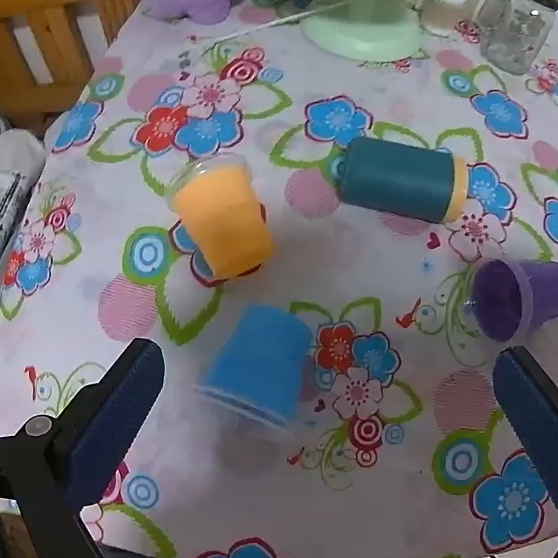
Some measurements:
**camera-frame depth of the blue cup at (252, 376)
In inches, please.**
9.3 inches

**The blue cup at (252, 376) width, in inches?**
2.2 inches

